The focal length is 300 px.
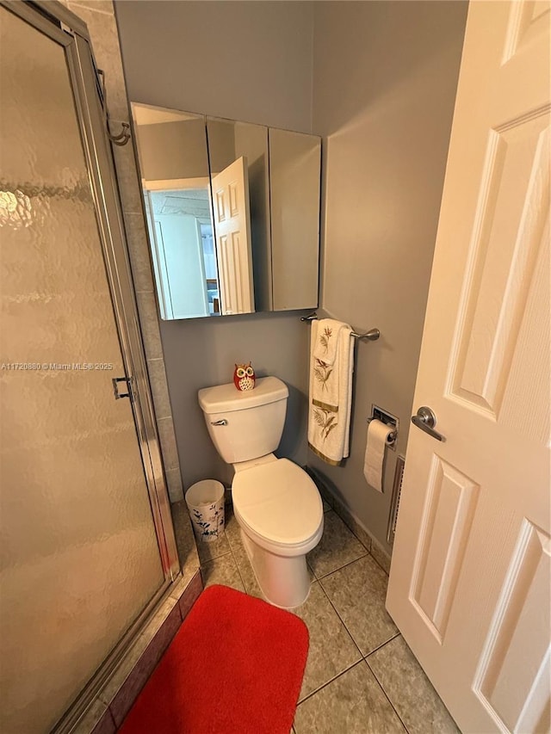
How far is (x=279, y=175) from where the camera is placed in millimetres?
1312

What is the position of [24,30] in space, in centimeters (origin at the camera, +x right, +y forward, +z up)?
(-55, 66, 74)

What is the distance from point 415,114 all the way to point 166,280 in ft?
3.30

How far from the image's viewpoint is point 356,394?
4.45 feet

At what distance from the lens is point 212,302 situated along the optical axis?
134 centimetres

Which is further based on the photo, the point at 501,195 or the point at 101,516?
the point at 101,516

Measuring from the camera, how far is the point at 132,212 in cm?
120

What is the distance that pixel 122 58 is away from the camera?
1.06 m

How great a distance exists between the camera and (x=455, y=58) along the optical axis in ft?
2.53

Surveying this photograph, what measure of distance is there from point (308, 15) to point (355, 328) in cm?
128

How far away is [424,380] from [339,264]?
0.71 meters

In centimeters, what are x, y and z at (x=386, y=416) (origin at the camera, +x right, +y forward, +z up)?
(45, 121, -20)

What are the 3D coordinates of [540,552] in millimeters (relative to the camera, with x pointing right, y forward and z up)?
(532, 609, -374)

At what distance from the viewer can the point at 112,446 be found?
1.00 metres

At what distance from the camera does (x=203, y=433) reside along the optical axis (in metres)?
1.60

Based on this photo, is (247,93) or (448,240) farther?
(247,93)

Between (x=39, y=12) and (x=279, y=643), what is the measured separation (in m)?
1.96

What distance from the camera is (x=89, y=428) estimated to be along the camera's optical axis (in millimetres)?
932

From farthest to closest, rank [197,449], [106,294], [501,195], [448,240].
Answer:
[197,449] > [106,294] > [448,240] > [501,195]

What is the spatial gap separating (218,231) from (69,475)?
1034 mm

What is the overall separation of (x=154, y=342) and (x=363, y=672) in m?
1.49

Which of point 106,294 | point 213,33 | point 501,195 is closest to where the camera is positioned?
point 501,195

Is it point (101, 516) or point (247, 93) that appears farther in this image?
point (247, 93)
